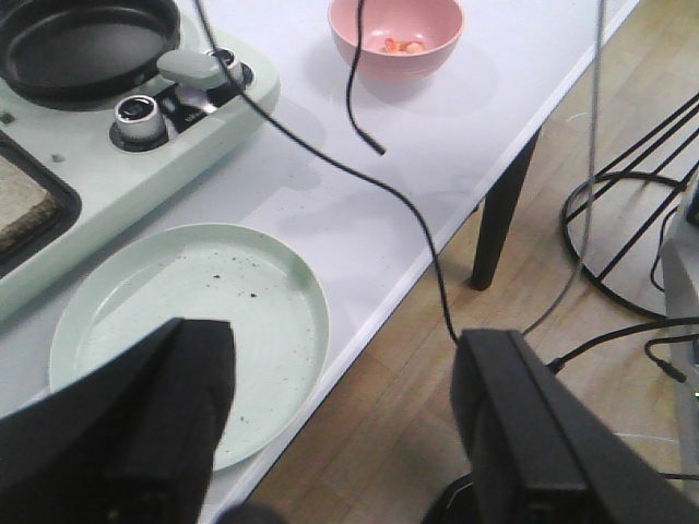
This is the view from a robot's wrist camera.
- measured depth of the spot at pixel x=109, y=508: 76 millimetres
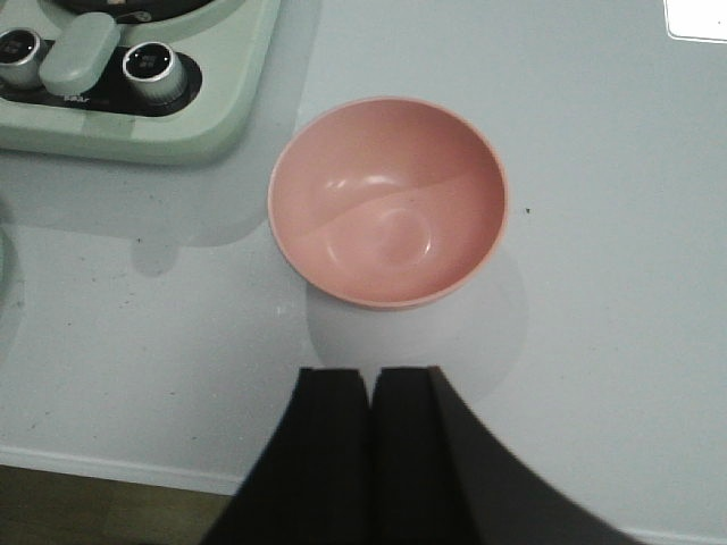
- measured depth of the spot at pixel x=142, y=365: 340 millimetres
